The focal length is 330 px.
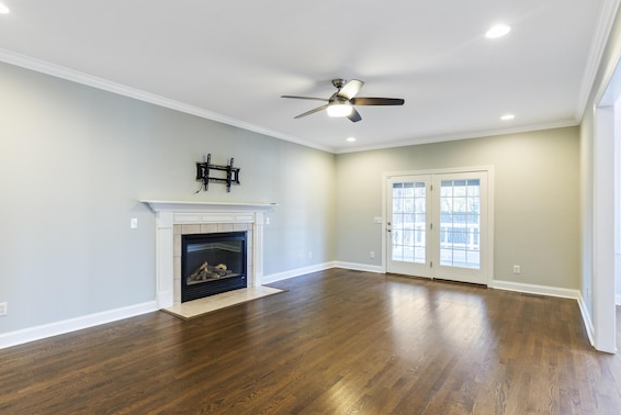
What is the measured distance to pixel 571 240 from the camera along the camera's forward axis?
5191 mm

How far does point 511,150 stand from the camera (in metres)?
5.67

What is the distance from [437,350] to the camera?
315cm

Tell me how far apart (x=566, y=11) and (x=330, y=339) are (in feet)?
10.9

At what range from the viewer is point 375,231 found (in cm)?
702

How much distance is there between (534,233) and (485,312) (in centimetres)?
196

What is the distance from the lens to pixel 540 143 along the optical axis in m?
5.44

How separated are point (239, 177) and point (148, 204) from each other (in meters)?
1.63

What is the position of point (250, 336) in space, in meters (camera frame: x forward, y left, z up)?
(3.40, 0.63, -1.35)

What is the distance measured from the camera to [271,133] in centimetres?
589

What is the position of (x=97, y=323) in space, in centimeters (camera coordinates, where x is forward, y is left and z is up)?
(358, 241, -131)

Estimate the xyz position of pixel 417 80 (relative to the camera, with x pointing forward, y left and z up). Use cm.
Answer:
(366, -116, 138)

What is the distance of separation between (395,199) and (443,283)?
1.86m

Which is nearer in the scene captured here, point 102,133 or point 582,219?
point 102,133

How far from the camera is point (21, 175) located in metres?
3.07

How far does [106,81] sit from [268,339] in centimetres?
335

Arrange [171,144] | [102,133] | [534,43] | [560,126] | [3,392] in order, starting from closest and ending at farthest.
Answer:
[3,392] < [534,43] < [102,133] < [171,144] < [560,126]

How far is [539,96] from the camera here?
4131 millimetres

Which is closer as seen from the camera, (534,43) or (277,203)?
(534,43)

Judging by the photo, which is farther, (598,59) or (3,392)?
(598,59)

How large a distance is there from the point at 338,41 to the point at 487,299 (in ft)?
14.1

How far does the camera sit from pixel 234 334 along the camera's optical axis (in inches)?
136

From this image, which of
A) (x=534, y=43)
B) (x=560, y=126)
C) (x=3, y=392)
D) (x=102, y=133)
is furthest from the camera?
(x=560, y=126)
